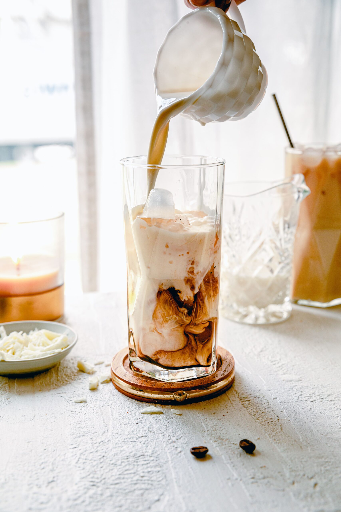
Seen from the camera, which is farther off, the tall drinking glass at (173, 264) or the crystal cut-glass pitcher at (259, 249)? the crystal cut-glass pitcher
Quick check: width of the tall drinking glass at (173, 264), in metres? about 0.061 metres
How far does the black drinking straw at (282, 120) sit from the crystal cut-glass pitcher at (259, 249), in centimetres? about 11.8 centimetres
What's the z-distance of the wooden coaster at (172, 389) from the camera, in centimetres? about 47.6 centimetres
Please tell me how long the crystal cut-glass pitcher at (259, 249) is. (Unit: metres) about 0.124 metres
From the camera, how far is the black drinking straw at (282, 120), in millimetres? about 630 millimetres
